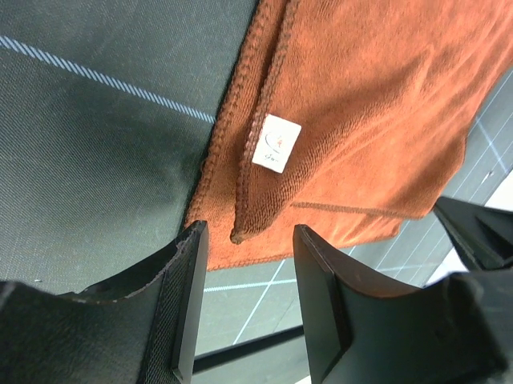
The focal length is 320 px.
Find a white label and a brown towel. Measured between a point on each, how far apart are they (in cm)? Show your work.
White label: at (278, 136), depth ~ 15.2 cm
Brown towel: at (383, 80), depth ~ 19.3 cm
Difference in the image plane ~ 8.0 cm
Depth difference = 19.3 - 15.2 = 4.1 cm
Straight-line distance = sqrt(difference in the image plane**2 + depth difference**2) = sqrt(8.0**2 + 4.1**2) = 9.0 cm
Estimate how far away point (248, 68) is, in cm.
13.9
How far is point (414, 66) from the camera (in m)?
0.199
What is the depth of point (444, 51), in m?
0.215
